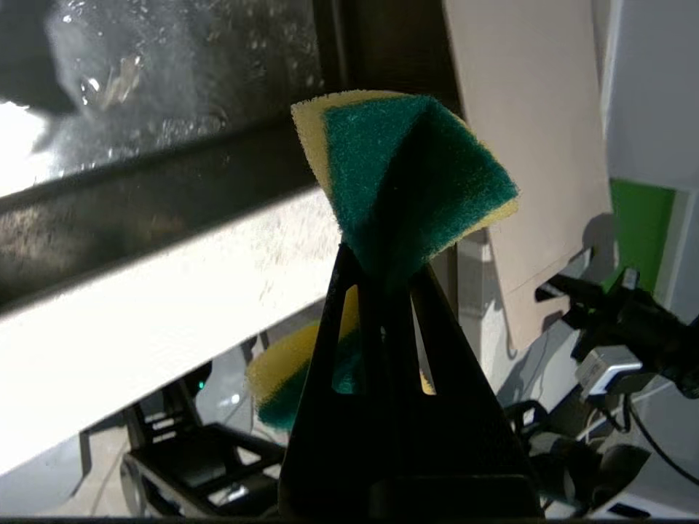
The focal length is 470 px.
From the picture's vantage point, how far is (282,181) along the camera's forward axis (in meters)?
0.400

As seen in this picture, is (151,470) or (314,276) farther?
(151,470)

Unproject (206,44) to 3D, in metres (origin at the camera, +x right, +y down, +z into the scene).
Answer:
(-0.152, -0.231, 0.500)

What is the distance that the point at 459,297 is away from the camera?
2.095 feet

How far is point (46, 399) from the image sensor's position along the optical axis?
29.1cm

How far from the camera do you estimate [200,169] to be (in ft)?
1.496

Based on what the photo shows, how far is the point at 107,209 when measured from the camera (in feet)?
1.291

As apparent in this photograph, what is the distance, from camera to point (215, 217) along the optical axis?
0.350m

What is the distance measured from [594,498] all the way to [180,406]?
2.339 ft

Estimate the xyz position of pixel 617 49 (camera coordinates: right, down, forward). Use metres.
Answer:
(0.303, -0.242, 0.545)

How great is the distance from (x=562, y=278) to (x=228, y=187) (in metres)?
0.357

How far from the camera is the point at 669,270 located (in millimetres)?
978

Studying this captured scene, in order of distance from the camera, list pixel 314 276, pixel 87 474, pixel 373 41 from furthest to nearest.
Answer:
pixel 87 474 > pixel 373 41 > pixel 314 276

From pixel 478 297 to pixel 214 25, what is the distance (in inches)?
17.62

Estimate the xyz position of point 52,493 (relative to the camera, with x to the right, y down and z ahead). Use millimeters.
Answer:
(-598, 465, 923)

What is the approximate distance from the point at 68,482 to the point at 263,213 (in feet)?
3.009

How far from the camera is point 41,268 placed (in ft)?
1.023

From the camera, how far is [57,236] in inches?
14.03

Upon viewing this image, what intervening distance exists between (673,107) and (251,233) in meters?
0.488

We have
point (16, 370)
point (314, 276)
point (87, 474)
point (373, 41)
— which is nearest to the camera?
point (16, 370)

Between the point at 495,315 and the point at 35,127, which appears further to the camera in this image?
the point at 495,315

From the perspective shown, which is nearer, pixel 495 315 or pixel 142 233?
pixel 142 233

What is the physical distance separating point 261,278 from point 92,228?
13.6 cm
